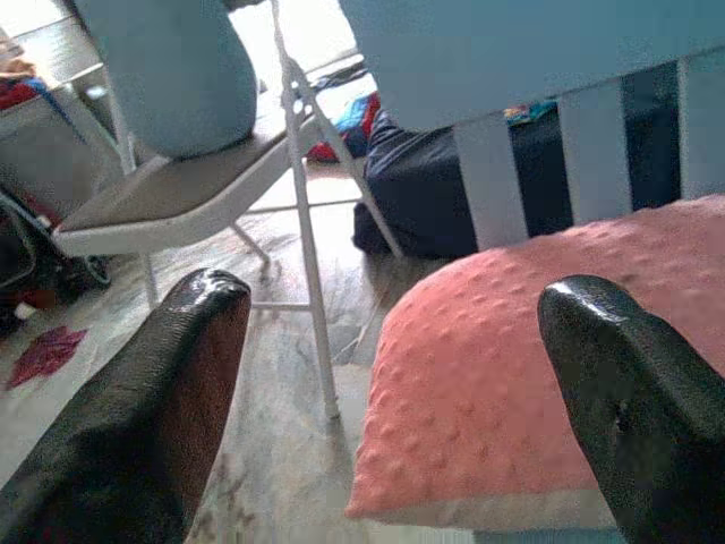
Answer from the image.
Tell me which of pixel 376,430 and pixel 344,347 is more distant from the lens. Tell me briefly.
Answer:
Pixel 344,347, it's more distant.
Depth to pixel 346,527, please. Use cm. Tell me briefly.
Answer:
67.7 centimetres from the camera.
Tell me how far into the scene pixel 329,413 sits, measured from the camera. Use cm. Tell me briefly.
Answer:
Looks like 81.6 centimetres.
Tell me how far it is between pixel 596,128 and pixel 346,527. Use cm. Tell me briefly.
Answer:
Straight line: 62.1 centimetres.
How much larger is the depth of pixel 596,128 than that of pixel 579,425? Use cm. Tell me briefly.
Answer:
30.6 centimetres more distance.
